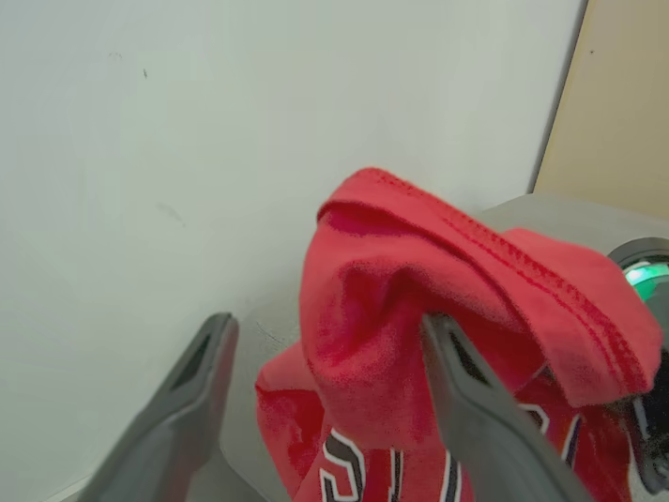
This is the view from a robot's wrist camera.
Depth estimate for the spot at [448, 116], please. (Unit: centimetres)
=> Approx. 108.9 cm
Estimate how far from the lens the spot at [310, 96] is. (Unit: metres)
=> Approx. 0.737 m
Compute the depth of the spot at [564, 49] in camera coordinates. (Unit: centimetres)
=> Approx. 142.5 cm
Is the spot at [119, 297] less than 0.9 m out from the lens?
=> Yes
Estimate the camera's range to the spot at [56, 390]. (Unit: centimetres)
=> Approx. 54.5 cm
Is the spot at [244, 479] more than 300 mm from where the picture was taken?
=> Yes
